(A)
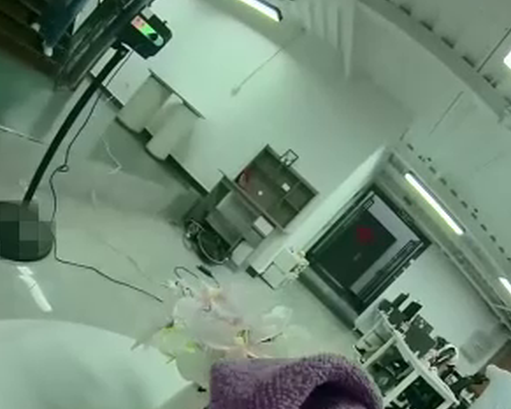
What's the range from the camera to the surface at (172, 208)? 298cm
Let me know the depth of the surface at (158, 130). 346cm
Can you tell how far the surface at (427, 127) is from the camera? 296cm
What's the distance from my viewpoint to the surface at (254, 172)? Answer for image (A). 339cm
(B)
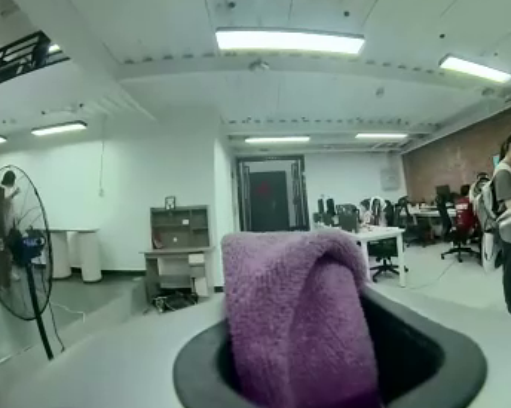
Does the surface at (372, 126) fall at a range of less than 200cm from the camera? no
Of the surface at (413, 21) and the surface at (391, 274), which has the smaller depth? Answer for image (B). the surface at (413, 21)
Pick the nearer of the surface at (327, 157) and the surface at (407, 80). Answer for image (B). the surface at (407, 80)
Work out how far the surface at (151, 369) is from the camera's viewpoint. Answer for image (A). 29cm
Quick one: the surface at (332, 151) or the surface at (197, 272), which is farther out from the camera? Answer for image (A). the surface at (332, 151)
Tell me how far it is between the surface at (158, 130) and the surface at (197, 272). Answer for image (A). 202cm
